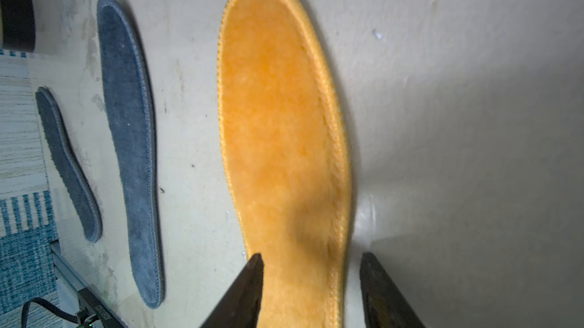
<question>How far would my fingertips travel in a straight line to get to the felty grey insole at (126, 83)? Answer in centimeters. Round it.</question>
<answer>21 cm</answer>
